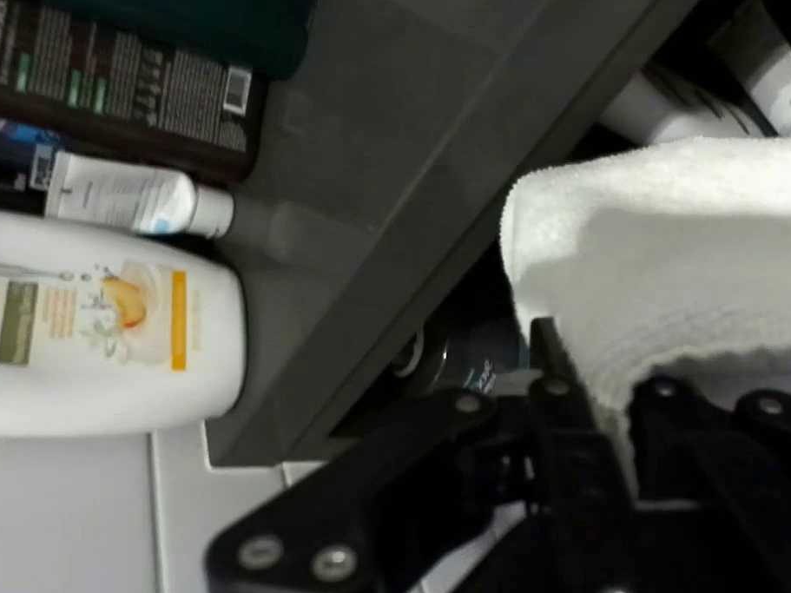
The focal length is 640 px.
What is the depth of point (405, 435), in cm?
11.0
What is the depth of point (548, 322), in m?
0.16
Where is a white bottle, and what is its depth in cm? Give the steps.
Pixel: (76, 321)
Endpoints: (75, 223), (75, 435)
Size in pixels = 435 - 223 = 212 px
Real size ≈ 10.5 cm
Depth = focal length × real size / size in pixels = 640 × 10.5 / 212 = 31.7 cm
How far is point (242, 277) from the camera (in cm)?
36.1
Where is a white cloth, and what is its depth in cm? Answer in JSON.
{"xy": [752, 256], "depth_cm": 13.5}
